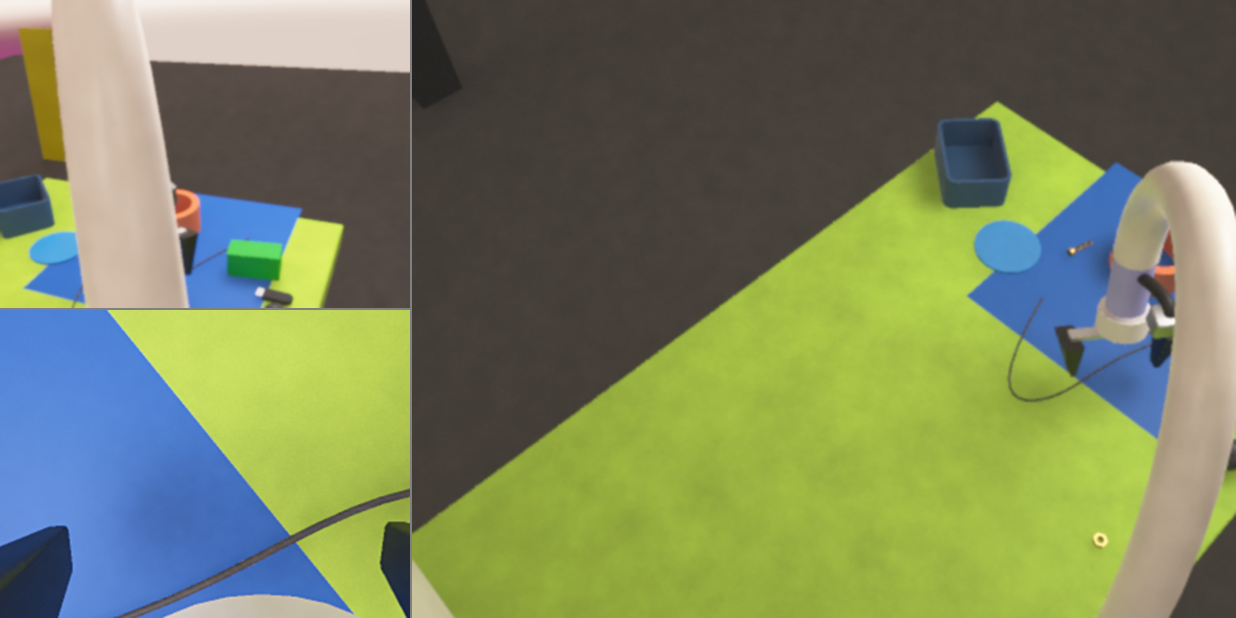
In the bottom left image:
1. Along the viewing direction, how far away is the spot at column 231, row 354? Round it.
The spot at column 231, row 354 is at a depth of 0.17 metres.
2. Say the depth of the spot at column 64, row 490. Round it.
The distance between the lens and the spot at column 64, row 490 is 0.17 metres.
3. The spot at column 86, row 604 — depth? Round it.
Looking through the camera, the spot at column 86, row 604 is about 0.17 metres away.
4. Report the point-to-point distance between the spot at column 361, row 556 and the spot at column 73, row 516. Round it.
The distance of the spot at column 361, row 556 from the spot at column 73, row 516 is about 0.11 metres.
5. depth from camera for the spot at column 73, row 516
Round it.
The distance from the camera to the spot at column 73, row 516 comes out to 0.17 metres.
6. Report the point-to-point distance between the spot at column 86, row 604 and the spot at column 64, row 490. Round it.
distance from the spot at column 86, row 604 to the spot at column 64, row 490 is roughly 0.05 metres
7. what depth is the spot at column 361, row 556 at
Round it.
The distance from the camera to the spot at column 361, row 556 is 0.17 metres.
8. distance from camera to the spot at column 398, row 343? Round it.
The range from the camera to the spot at column 398, row 343 is 0.17 metres.
